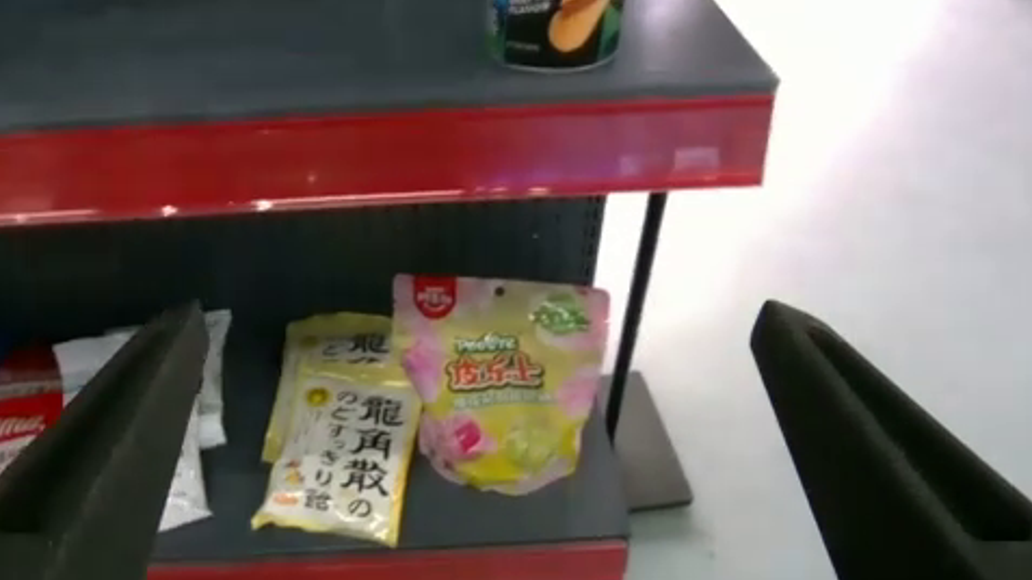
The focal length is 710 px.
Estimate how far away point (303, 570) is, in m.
0.620
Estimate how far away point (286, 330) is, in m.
0.799
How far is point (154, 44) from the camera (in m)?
0.363
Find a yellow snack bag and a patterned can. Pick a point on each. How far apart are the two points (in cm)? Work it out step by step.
Yellow snack bag: at (498, 340), depth ≈ 56.6 cm
Patterned can: at (557, 1), depth ≈ 29.5 cm
Offset in the image plane ≈ 13.7 cm
Depth offset = 56.6 − 29.5 = 27.1 cm
Total distance = √(offset in the image plane² + depth offset²) = √(13.7² + 27.1²) = 30.4 cm
